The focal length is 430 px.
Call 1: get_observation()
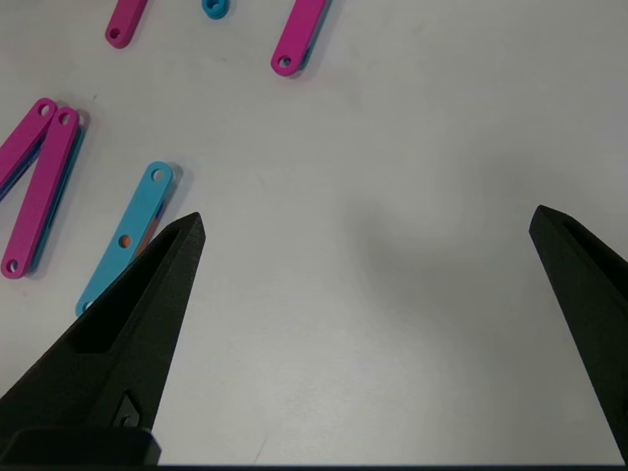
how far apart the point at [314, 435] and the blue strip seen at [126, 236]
~180 mm
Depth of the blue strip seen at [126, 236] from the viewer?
~295 mm
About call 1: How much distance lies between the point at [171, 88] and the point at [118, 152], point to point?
~61 mm
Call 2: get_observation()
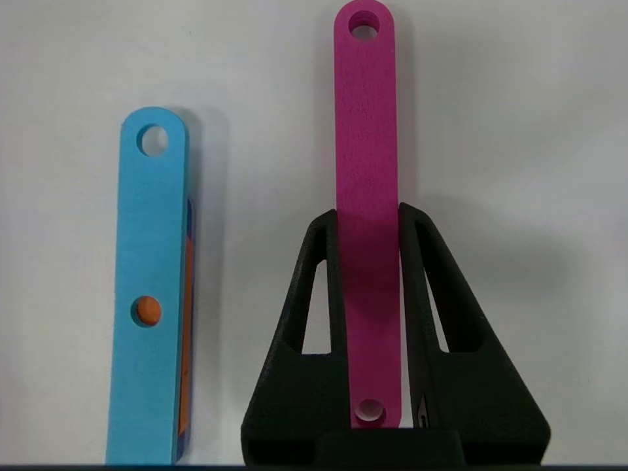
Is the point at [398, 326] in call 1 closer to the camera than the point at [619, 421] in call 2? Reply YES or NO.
NO
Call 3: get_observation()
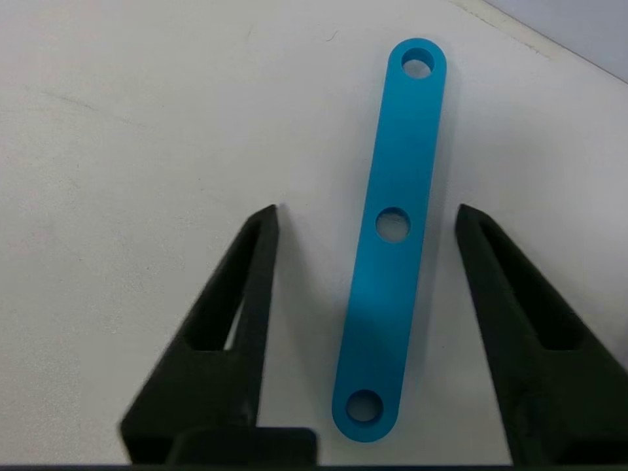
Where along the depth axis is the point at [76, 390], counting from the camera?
~125 mm
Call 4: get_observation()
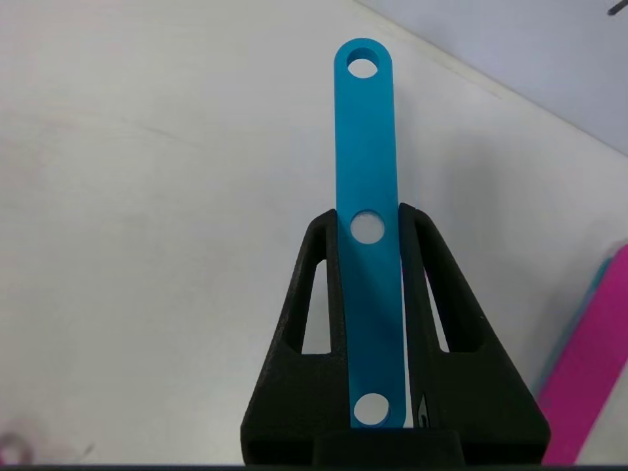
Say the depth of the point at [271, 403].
~78 mm
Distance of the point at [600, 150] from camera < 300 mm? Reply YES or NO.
YES
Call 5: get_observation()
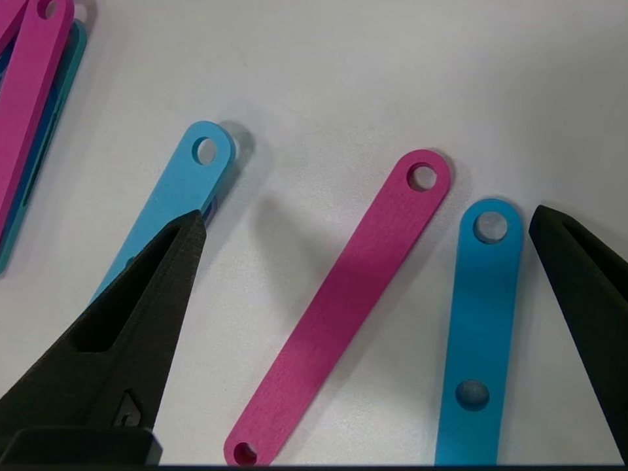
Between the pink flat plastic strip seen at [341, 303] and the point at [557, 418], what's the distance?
~73 mm
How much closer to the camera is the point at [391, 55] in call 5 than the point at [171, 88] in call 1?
181 mm
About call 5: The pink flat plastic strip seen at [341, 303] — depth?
~136 mm
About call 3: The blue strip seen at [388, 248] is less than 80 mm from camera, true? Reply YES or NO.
NO
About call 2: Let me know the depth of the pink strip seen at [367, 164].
~122 mm
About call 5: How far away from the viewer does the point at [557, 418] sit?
~122 mm
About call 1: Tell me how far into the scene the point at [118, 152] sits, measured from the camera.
~320 mm
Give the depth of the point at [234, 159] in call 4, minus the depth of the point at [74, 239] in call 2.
49 mm
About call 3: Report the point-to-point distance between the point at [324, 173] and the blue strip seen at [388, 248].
~32 mm
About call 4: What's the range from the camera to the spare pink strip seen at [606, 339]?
~149 mm
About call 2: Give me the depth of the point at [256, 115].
~135 mm
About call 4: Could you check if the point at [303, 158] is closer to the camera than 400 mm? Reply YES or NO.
YES
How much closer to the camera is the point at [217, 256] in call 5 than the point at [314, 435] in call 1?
98 mm
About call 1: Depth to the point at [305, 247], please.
~279 mm
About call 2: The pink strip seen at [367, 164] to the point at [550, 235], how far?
~58 mm
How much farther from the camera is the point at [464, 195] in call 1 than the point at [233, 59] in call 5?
108 mm
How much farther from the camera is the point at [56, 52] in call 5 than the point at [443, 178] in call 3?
39 mm
